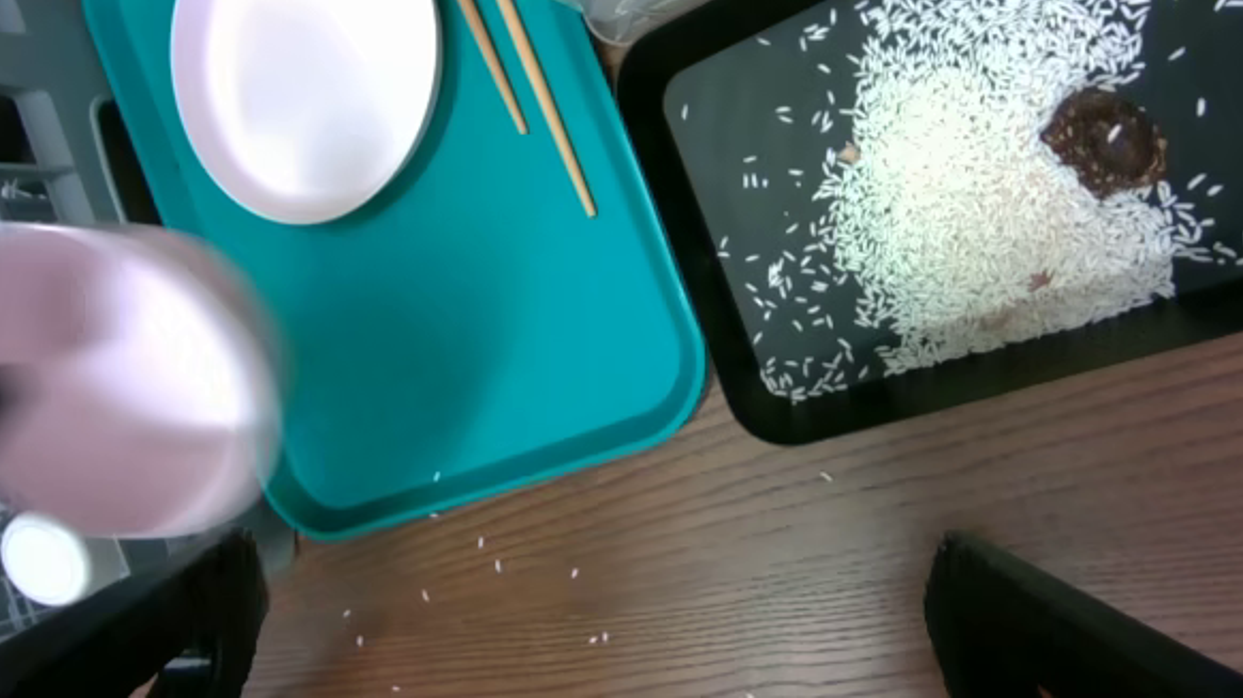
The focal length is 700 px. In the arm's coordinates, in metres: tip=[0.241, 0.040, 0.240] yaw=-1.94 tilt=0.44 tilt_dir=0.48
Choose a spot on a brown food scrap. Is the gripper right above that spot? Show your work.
Brown food scrap: pixel (1118, 156)
Going straight down, the gripper lands at: (771, 317)
Offset right in the image ≈ 0.129 m
Offset up in the image ≈ 0.071 m
Image right, in the arm's axes = (cos(yaw), sin(yaw)) = (cos(-1.94), sin(-1.94)) = (-0.361, -0.933)
Image up, in the arm's axes = (-sin(yaw), cos(yaw)) = (0.933, -0.361)
Move = offset right * image right + offset up * image up = 0.129 * (-0.361, -0.933) + 0.071 * (0.933, -0.361) = (0.020, -0.146) m
New position = tip + move = (0.241, 0.040) + (0.020, -0.146) = (0.261, -0.106) m
Distance to move = sqrt(0.020^2 + (-0.146)^2) = 0.147 m
Lined up (within 0.02 m)? 0.147 >= 0.02, so no
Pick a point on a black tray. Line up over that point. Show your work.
Black tray: pixel (1226, 302)
Going straight down, the gripper lands at: (771, 317)
Offset right in the image ≈ 0.166 m
Offset up in the image ≈ 0.017 m
Image right, in the arm's axes = (cos(yaw), sin(yaw)) = (cos(-1.94), sin(-1.94)) = (-0.361, -0.933)
Image up, in the arm's axes = (-sin(yaw), cos(yaw)) = (0.933, -0.361)
Move = offset right * image right + offset up * image up = 0.166 * (-0.361, -0.933) + 0.017 * (0.933, -0.361) = (-0.044, -0.161) m
New position = tip + move = (0.241, 0.040) + (-0.044, -0.161) = (0.197, -0.121) m
Distance to move = sqrt((-0.044)^2 + (-0.161)^2) = 0.167 m
Lined up to begin with (within 0.02 m)? 0.167 >= 0.02, so no
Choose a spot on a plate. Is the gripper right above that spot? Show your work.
Plate: pixel (306, 28)
Going straight down, the gripper lands at: (771, 317)
Offset right in the image ≈ -0.264 m
Offset up in the image ≈ 0.150 m
Image right, in the arm's axes = (cos(yaw), sin(yaw)) = (cos(-1.94), sin(-1.94)) = (-0.361, -0.933)
Image up, in the arm's axes = (-sin(yaw), cos(yaw)) = (0.933, -0.361)
Move = offset right * image right + offset up * image up = -0.264 * (-0.361, -0.933) + 0.150 * (0.933, -0.361) = (0.235, 0.192) m
New position = tip + move = (0.241, 0.040) + (0.235, 0.192) = (0.476, 0.232) m
Distance to move = sqrt(0.235^2 + 0.192^2) = 0.303 m
Lined up (within 0.02 m)? 0.303 >= 0.02, so no
